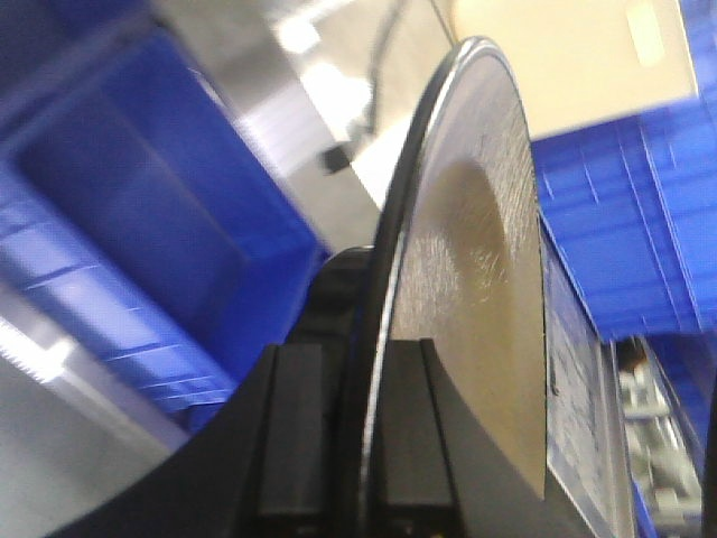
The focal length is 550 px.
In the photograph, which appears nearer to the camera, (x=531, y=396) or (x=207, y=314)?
(x=531, y=396)

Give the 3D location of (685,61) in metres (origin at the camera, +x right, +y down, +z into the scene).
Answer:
(0.378, -0.208, 0.628)

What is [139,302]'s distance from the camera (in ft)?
2.445

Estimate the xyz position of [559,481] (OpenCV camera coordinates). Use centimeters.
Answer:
(24.0, 26.7, 63.6)

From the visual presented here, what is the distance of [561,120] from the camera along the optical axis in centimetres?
74.2

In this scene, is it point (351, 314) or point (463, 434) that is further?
point (351, 314)

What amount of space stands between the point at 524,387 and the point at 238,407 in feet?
0.576

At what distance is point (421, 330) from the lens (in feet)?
0.547

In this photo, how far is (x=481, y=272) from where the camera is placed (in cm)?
22.0

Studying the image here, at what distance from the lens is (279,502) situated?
2.81 inches

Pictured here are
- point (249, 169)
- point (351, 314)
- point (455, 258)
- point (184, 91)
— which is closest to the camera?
point (351, 314)

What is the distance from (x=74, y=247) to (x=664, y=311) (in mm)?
907

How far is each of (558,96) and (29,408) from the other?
1151 millimetres

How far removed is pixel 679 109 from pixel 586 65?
0.554 ft

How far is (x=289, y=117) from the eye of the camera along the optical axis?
0.524m

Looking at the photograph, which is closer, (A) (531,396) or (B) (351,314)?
(B) (351,314)

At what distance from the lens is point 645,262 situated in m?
0.866

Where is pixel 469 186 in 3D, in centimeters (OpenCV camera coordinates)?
(4.3, -2.1, 19.4)

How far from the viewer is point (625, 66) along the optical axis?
66.4cm

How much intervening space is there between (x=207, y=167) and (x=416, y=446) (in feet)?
2.521

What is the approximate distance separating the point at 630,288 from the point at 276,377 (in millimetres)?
942

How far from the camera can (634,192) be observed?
2.582ft

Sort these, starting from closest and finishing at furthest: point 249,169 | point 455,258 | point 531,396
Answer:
1. point 455,258
2. point 531,396
3. point 249,169
